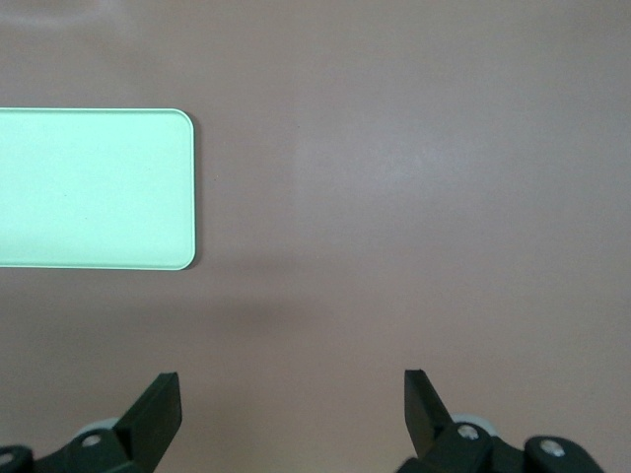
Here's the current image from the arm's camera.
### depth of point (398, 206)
Around 62.7 centimeters.

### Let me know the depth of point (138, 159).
It's roughly 63.2 centimeters from the lens.

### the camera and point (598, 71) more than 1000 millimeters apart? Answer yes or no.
No.

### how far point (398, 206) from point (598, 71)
Just about 37.6 centimeters.

